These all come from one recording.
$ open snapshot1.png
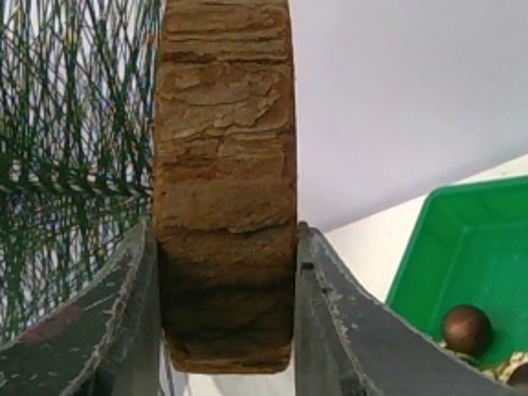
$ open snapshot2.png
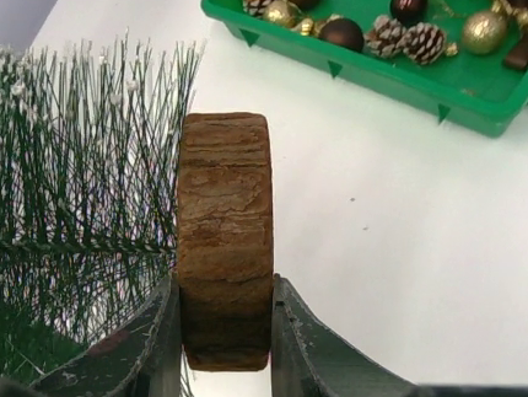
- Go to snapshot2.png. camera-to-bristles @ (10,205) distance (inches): 6.3
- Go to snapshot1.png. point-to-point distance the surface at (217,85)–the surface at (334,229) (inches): 35.8
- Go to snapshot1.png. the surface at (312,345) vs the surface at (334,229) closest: surface at (312,345)
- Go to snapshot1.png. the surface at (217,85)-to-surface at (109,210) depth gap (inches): 1.6
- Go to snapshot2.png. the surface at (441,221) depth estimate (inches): 16.5
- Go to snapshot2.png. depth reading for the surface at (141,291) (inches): 6.5
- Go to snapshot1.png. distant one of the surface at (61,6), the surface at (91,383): surface at (61,6)
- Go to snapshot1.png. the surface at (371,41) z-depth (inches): 30.9
